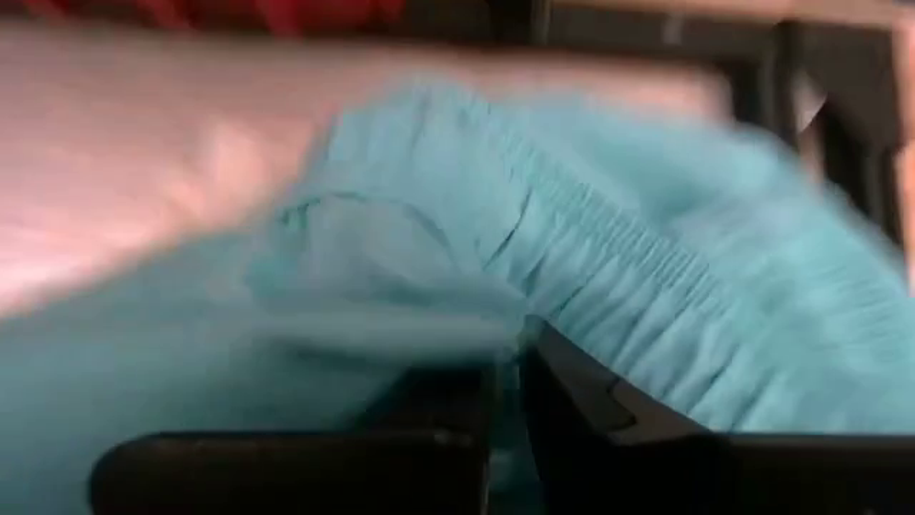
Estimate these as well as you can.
The in-plane displacement between the gripper axis and the turquoise cloth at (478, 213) amounts to 0.6 cm to the left and 1.9 cm up.
The distance between the lens and the turquoise cloth is 14.0 cm.
